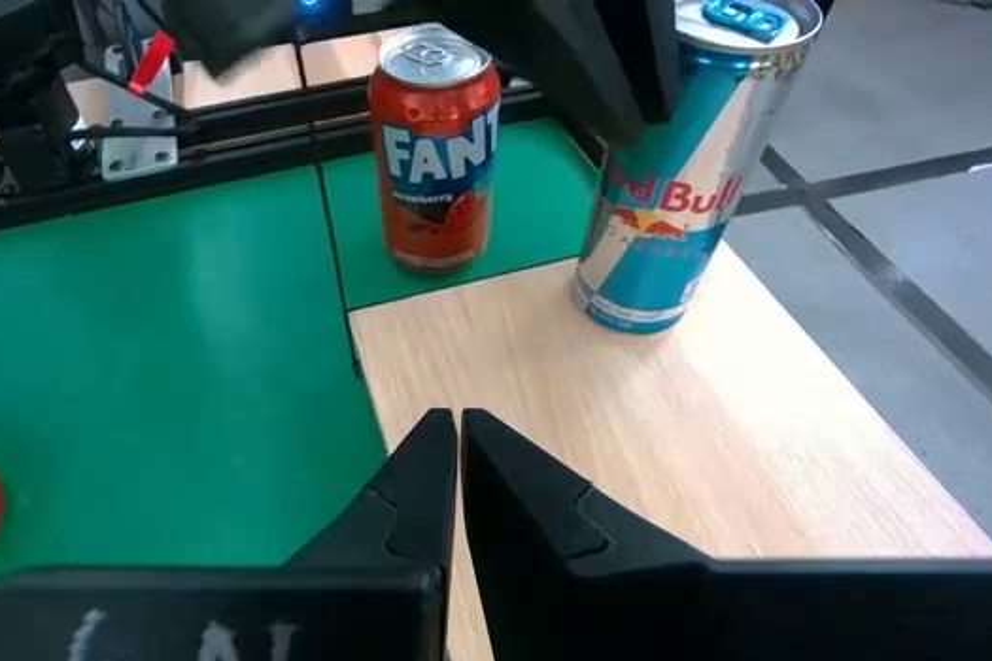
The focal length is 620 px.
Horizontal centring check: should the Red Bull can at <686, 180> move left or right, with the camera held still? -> left
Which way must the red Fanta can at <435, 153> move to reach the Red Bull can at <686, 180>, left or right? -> right
